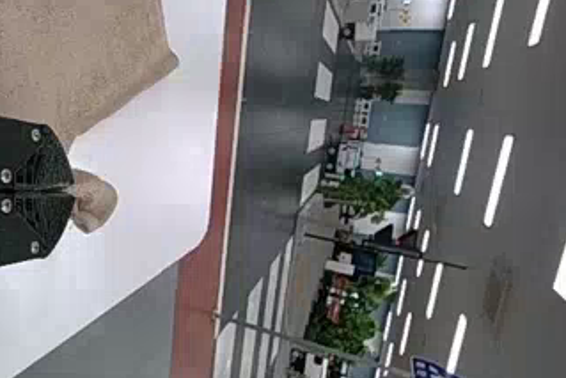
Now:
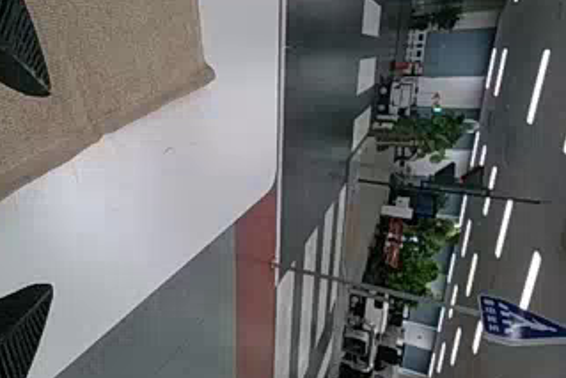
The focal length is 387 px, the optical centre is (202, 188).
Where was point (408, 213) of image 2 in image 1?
[350, 270]
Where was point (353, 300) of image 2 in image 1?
[294, 355]
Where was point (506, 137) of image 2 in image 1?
[437, 205]
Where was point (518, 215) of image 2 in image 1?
[447, 279]
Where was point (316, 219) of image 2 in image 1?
[262, 270]
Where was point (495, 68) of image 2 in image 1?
[429, 141]
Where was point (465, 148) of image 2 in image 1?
[402, 211]
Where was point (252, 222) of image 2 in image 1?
[196, 270]
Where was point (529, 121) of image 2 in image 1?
[456, 192]
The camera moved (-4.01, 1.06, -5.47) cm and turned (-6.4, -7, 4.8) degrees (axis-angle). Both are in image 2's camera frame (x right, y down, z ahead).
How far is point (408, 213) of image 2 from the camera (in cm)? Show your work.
Match in image 1: (350, 270)
Lens distortion: small
Without the rotation = (350, 270) rotated by (6.4, 7, -4.8) degrees = (409, 214)
Disparity in x = 409 - 408 = 1 px, too small to triangulate
Depth ≈ 1186.3 cm
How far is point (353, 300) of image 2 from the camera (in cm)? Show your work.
Match in image 1: (294, 355)
Lens distortion: small
Without the rotation = (294, 355) rotated by (6.4, 7, -4.8) degrees = (353, 301)
Disparity in y = 301 - 300 = 1 px, too small to triangulate
Depth ≈ 786.1 cm
